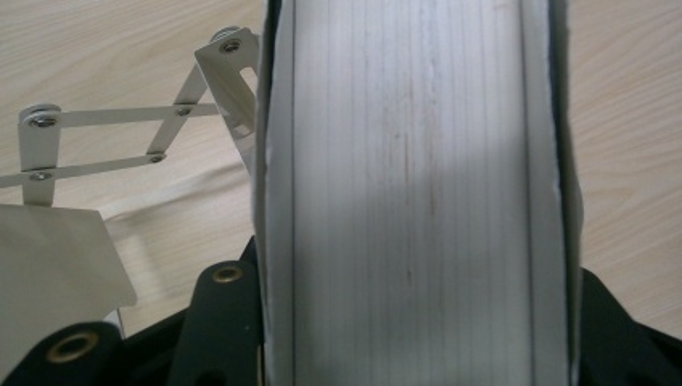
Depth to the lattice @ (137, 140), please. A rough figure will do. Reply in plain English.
Looking through the camera, the lattice @ (137, 140) is about 29 cm away.

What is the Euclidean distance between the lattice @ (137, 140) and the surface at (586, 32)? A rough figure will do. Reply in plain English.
The surface at (586, 32) lies at a distance from the lattice @ (137, 140) of about 40 cm.

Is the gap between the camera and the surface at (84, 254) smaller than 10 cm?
no

